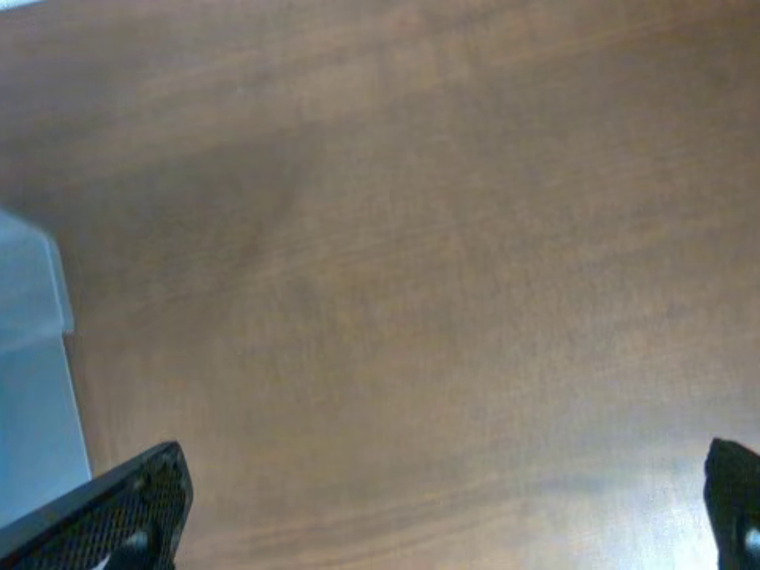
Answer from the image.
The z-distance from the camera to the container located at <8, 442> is 12 inches.
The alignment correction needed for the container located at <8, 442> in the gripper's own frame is 10 inches left and 6 inches down.
